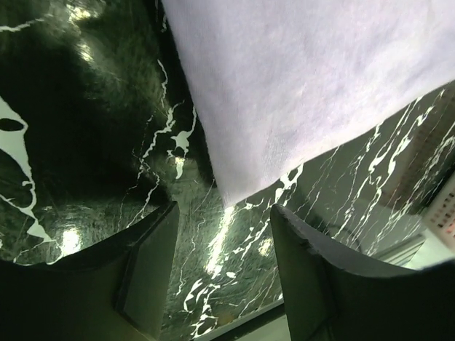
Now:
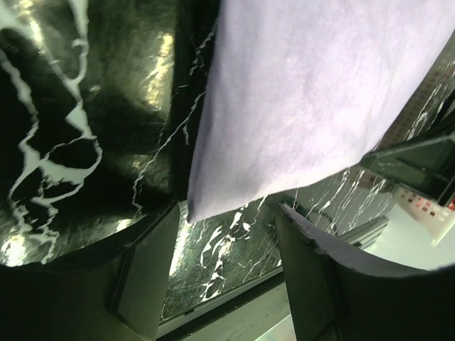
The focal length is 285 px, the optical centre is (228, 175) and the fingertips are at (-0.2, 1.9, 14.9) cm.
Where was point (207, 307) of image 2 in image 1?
[204, 339]
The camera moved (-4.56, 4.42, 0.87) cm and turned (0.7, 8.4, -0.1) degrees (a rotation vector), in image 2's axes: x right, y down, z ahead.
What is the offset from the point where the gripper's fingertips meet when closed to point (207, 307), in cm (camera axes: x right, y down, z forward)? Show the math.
Same point in image 1: (204, 339)
Lens distortion: small
Corrected for the turn = (204, 339) rotated by (-0.7, -8.4, 0.1) degrees = (160, 348)
Disparity in x = 160 − 207 = -47 px
Pixels from centre = 160 − 228 = -68 px
Depth = (focal length × move right − pixels from centre × move ahead) / disparity = (285 × (-4.56) − (-68) × 0.87) / (-47) = (-1299.6 − (-59.16)) / (-47) = -1240.44 / (-47) = 26.4 cm
Right of the camera ≈ -2.0 cm
Down from the camera ≈ 12.4 cm
Offset = (right, down, depth) − fingertips = (-2.0, 12.4, 26.4) − (-0.2, 1.9, 14.9) = (-1.8, 10.5, 11.5) cm
Between the fingers? no
